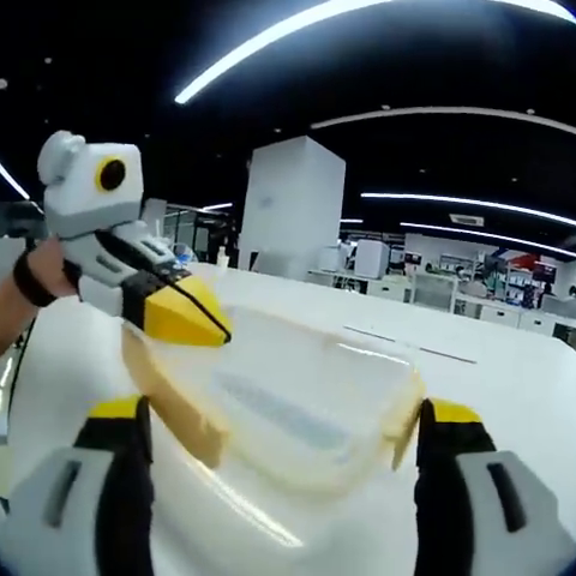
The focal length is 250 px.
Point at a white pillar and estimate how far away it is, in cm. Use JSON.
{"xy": [291, 219], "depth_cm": 309.3}
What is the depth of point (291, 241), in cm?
308.6
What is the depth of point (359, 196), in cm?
477.1
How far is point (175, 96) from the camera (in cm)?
200.4
